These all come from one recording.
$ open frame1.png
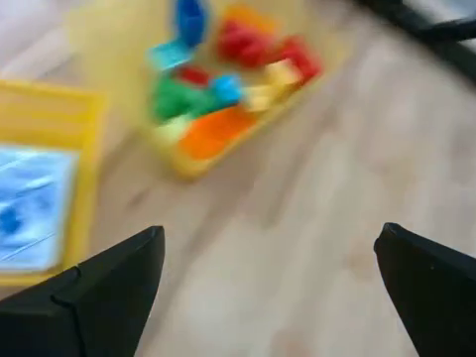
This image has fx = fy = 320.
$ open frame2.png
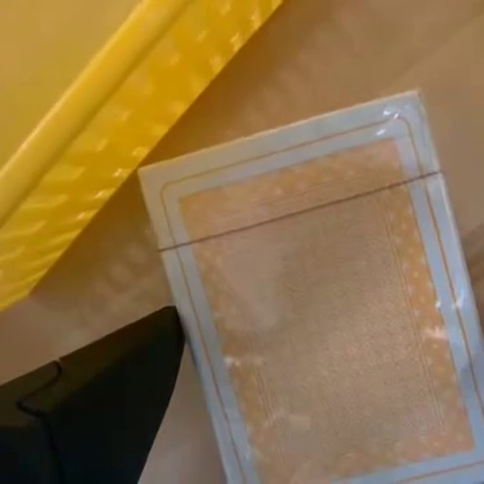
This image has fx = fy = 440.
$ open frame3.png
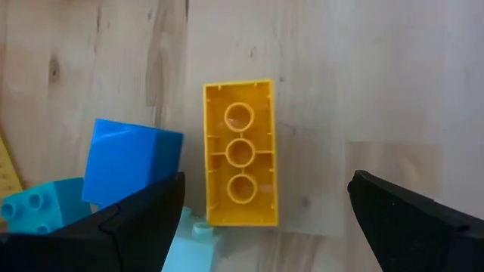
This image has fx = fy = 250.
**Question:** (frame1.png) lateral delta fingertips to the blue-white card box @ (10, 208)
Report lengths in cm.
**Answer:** 17.6 centimetres to the left.

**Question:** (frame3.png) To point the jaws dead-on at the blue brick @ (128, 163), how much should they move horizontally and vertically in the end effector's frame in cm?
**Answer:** 6.1 centimetres to the left, 0.9 centimetres up.

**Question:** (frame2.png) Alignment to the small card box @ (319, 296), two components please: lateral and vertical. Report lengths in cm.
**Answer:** 0.6 centimetres to the left, 1.1 centimetres up.

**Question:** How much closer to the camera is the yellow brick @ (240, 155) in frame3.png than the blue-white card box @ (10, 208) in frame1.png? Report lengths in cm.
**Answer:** 11.5 centimetres.

